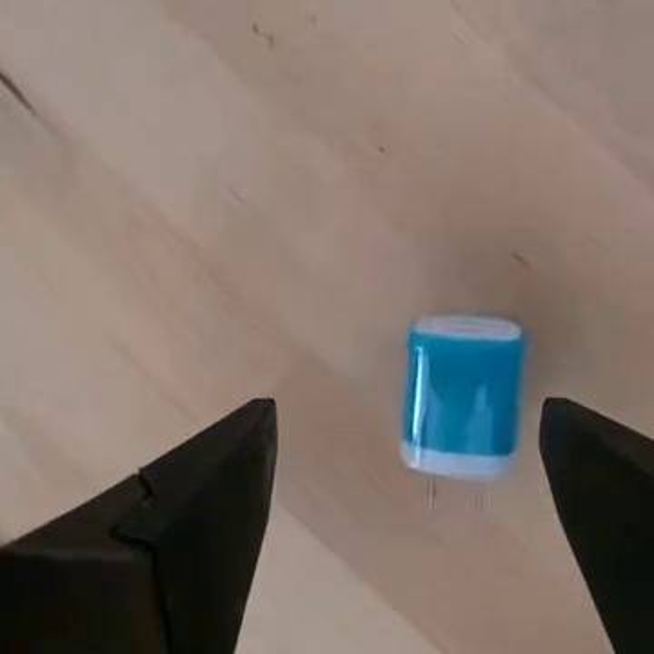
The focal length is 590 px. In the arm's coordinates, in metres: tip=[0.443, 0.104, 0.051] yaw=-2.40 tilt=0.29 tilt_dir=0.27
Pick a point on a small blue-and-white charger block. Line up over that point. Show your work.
Small blue-and-white charger block: pixel (465, 396)
Spot straight below the gripper: (438, 377)
Gap right in the image ≈ 0.007 m
Gap up in the image ≈ -0.005 m
Image right, in the arm's axes = (cos(yaw), sin(yaw)) = (cos(-2.40), sin(-2.40)) = (-0.737, -0.675)
Image up, in the arm's axes = (-sin(yaw), cos(yaw)) = (0.675, -0.737)
Move = gap right × image right + gap up × image up = 0.007 × (-0.737, -0.675) + (-0.005) × (0.675, -0.737) = (-0.009, -0.001) m
Target = tip + move = (0.443, 0.104) + (-0.009, -0.001) = (0.434, 0.103) m
Distance to move = √((-0.009)² + (-0.001)²) = 0.009 m
Lined up to begin with (within 0.02 m)? 0.009 < 0.02, so yes
